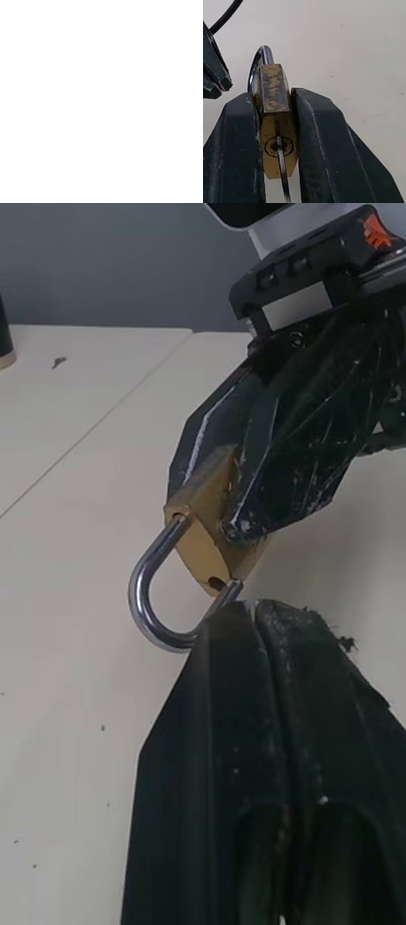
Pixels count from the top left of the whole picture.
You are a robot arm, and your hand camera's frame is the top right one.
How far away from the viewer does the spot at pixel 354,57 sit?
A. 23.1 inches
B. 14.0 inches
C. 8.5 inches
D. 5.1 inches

B.

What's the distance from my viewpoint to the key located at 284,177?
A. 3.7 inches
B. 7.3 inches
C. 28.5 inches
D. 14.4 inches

A.

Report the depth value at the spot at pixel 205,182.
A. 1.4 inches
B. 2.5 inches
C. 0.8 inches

B.

